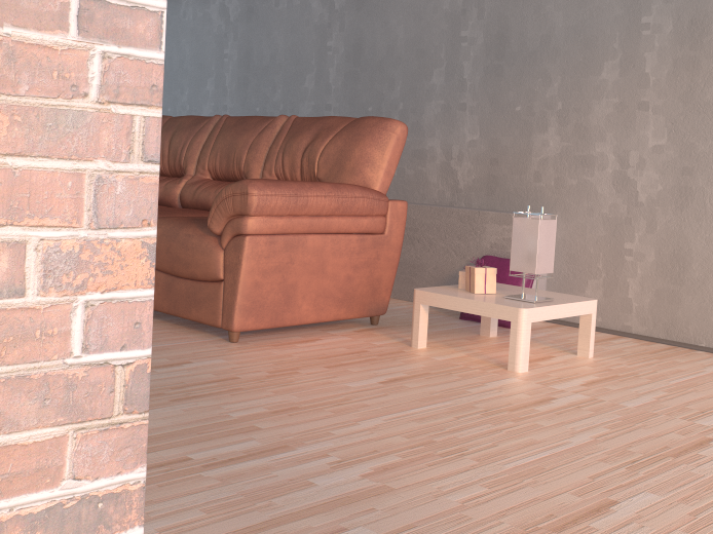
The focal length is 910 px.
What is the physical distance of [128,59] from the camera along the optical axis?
849 millimetres

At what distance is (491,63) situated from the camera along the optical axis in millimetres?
4773

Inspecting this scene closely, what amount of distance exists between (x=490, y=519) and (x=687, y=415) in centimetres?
123

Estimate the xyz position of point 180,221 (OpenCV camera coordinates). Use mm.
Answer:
(-756, -197, 3893)

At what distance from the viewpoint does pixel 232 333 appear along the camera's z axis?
3616 millimetres

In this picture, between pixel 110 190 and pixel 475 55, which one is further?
pixel 475 55

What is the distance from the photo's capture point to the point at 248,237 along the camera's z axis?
11.5 feet

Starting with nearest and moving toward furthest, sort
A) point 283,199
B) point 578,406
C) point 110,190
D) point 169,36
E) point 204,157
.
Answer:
point 110,190
point 578,406
point 283,199
point 204,157
point 169,36

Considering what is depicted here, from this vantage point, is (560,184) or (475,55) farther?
(475,55)

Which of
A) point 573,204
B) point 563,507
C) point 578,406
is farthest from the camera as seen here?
point 573,204

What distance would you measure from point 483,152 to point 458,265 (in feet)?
2.04

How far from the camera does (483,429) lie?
2628 mm

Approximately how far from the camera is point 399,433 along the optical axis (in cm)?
254

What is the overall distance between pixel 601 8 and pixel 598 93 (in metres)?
0.41

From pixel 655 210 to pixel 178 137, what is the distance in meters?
2.56

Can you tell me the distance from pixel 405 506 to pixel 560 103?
2970 mm

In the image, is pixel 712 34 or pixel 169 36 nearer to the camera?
pixel 712 34

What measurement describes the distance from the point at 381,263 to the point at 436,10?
1716mm

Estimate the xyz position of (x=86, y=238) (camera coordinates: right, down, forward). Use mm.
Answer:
(-250, -26, 843)

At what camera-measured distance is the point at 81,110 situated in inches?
32.4

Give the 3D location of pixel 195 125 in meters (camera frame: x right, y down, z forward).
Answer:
(-0.90, -0.79, 5.03)

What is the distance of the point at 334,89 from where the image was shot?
5.60 metres

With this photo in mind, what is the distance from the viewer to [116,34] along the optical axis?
33.0 inches
